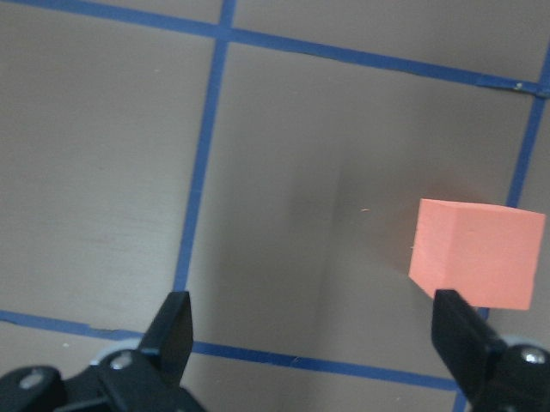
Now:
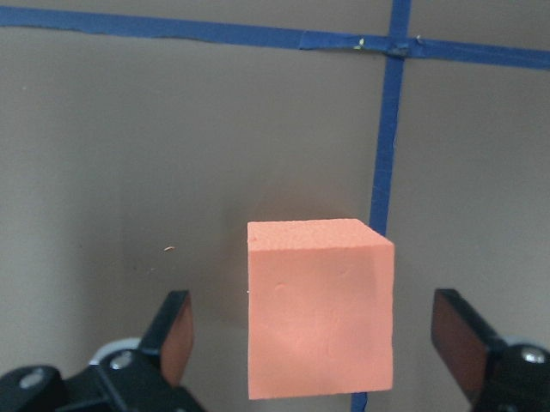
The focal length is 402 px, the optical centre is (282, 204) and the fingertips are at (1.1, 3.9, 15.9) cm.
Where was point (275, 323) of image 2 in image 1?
[463, 255]
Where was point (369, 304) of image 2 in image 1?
[524, 251]
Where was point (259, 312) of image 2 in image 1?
[455, 247]
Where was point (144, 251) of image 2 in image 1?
[348, 209]
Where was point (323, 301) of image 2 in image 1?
[495, 246]
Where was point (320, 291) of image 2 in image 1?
[494, 239]
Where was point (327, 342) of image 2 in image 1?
[493, 273]
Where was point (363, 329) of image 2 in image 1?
[517, 267]
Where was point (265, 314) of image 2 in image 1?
[458, 249]
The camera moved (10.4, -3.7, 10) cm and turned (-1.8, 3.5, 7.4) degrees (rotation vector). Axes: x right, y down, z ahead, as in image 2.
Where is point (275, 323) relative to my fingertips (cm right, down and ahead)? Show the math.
In image 1: (463, 255)
Lens distortion: small
Corrected for the turn = (463, 255) rotated by (1.8, -3.5, -7.4) degrees = (438, 220)
Shift in x = 438 - 275 = 163 px
Pixels from centre = 438 - 282 = 156 px
Depth = (focal length · move right - pixels from centre · move ahead) / shift = (402 · 10.4 - 156 · 10) / 163 = (4180.8 - 1560) / 163 = 2620.8 / 163 = 16.1 cm
Right of the camera = (x - centre x) · depth / focal length = (275 - 282) · 16.1 / 402 = -0.3 cm
Down from the camera = (y - centre y) · depth / focal length = (323 - 204) · 16.1 / 402 = 4.8 cm
Offset = (right, down, depth) - fingertips = (-0.3, 4.8, 16.1) - (1.1, 3.9, 15.9) = (-1.4, 0.9, 0.2) cm
Between the fingers? yes
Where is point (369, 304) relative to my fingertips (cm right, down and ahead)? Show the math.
In image 1: (524, 251)
Lens distortion: small
Corrected for the turn = (524, 251) rotated by (1.8, -3.5, -7.4) degrees = (494, 208)
Shift in x = 494 - 369 = 125 px
Pixels from centre = 494 - 282 = 212 px
Depth = (focal length · move right - pixels from centre · move ahead) / shift = (402 · 10.4 - 212 · 10) / 125 = (4180.8 - 2120) / 125 = 2060.8 / 125 = 16.5 cm
Right of the camera = (x - centre x) · depth / focal length = (369 - 282) · 16.5 / 402 = 3.6 cm
Down from the camera = (y - centre y) · depth / focal length = (304 - 204) · 16.5 / 402 = 4.1 cm
Offset = (right, down, depth) - fingertips = (3.6, 4.1, 16.5) - (1.1, 3.9, 15.9) = (2.5, 0.2, 0.6) cm
Between the fingers? maybe
